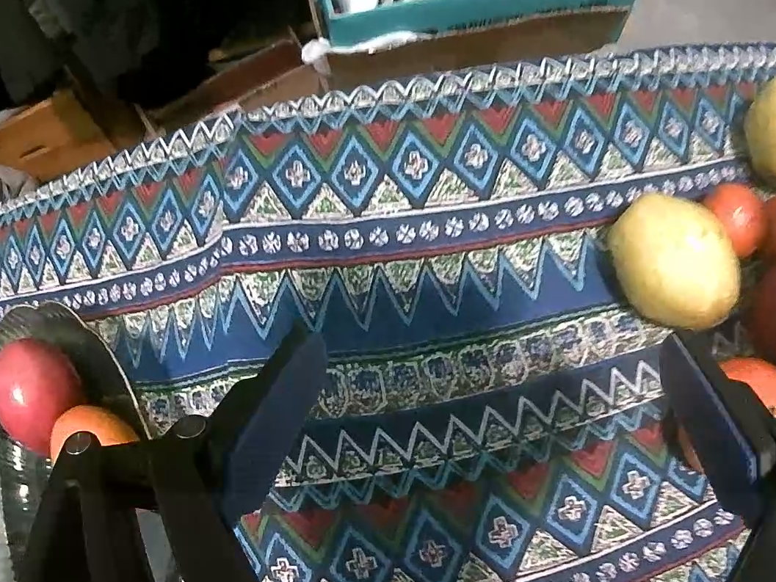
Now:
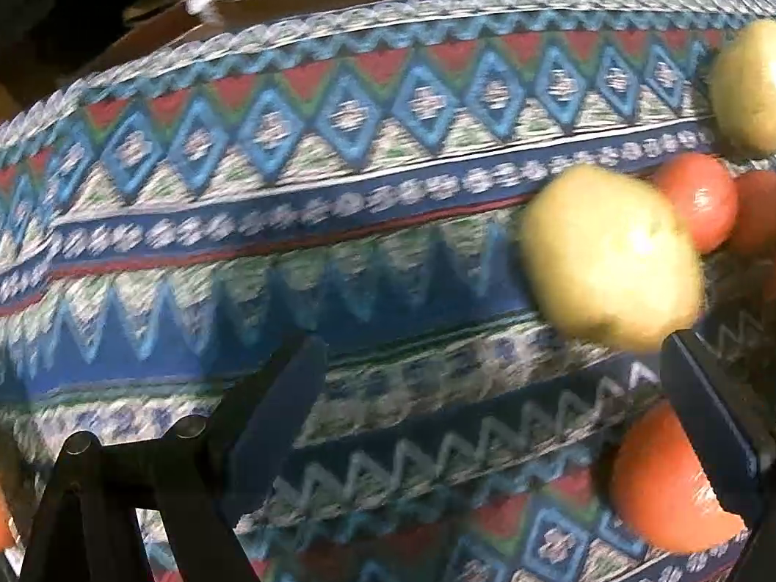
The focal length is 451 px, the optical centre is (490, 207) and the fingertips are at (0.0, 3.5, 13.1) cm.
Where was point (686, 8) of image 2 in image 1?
[725, 66]
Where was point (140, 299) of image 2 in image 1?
[312, 290]
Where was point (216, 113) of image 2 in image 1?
[368, 149]
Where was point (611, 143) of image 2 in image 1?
[671, 178]
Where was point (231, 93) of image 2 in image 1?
[379, 135]
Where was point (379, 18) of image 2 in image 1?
[494, 81]
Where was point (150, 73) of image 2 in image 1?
[305, 114]
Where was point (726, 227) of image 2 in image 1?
[758, 240]
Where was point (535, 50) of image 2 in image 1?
[611, 106]
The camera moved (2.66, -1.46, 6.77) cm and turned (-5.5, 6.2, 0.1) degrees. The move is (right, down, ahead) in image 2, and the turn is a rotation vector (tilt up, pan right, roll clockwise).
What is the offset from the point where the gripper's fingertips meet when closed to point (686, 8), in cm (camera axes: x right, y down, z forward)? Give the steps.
Same point in image 1: (725, 66)
Lens distortion: too large to triangulate
Depth ≈ 25.7 cm
Right of the camera ≈ 13.0 cm
Down from the camera ≈ -13.2 cm
Offset = (right, down, depth) - fingertips = (13.0, -13.2, 25.7) - (0.0, 3.5, 13.1) = (13.0, -16.7, 12.6) cm
Would the fingertips close on that exact spot? no
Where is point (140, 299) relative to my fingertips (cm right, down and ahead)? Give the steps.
Same point in image 1: (312, 290)
Lens distortion: too large to triangulate
Depth ≈ 13.6 cm
Right of the camera ≈ -13.9 cm
Down from the camera ≈ 3.6 cm
Offset = (right, down, depth) - fingertips = (-13.9, 3.6, 13.6) - (0.0, 3.5, 13.1) = (-13.9, 0.1, 0.5) cm
Would the fingertips close on that exact spot? no
